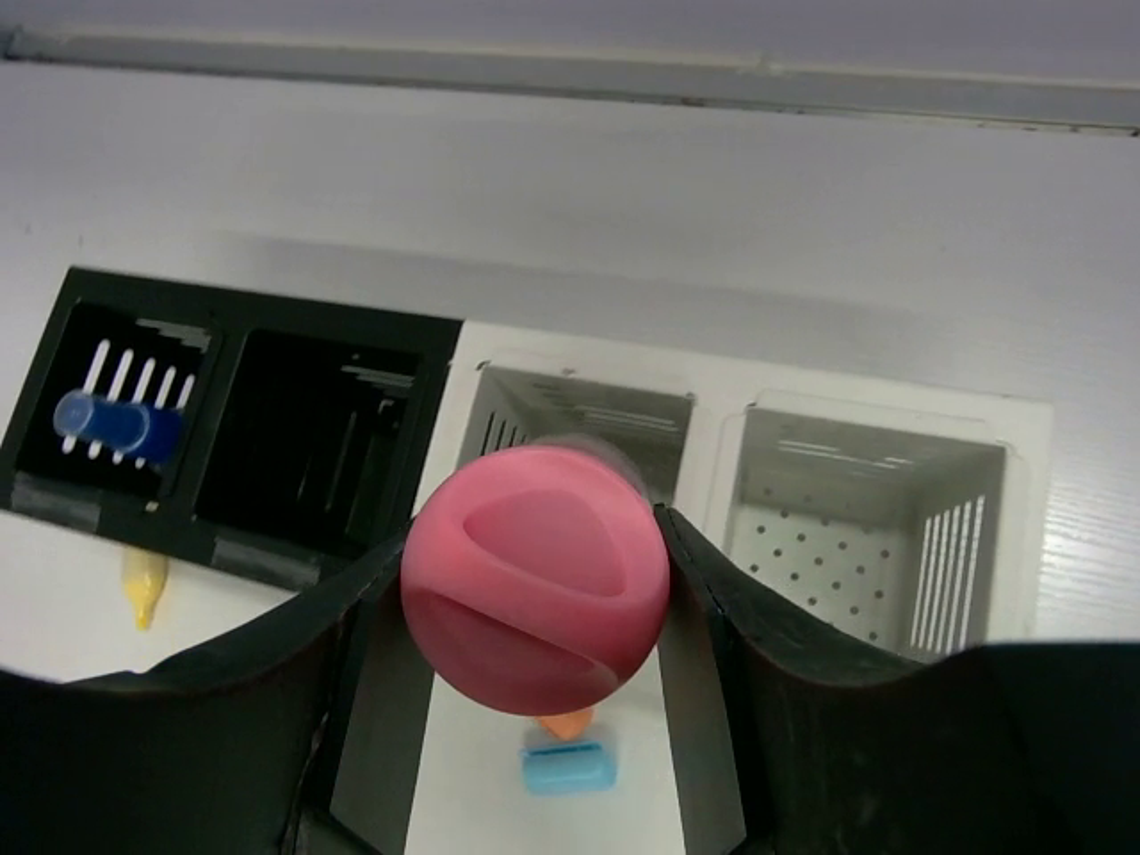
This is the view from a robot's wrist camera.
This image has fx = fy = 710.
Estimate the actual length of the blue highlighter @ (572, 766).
0.041 m

